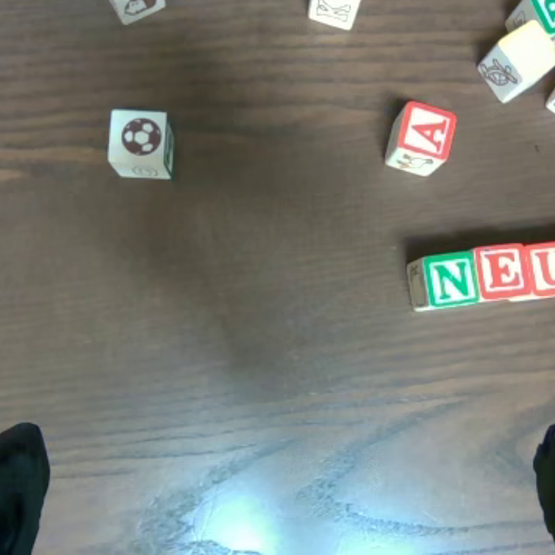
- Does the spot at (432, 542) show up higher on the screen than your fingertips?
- no
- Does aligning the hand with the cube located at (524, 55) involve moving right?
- yes
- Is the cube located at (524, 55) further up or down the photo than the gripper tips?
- up
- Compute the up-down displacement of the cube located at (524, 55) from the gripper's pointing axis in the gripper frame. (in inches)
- up by 2.3 inches
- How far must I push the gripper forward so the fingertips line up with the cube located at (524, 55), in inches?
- 10.0 inches
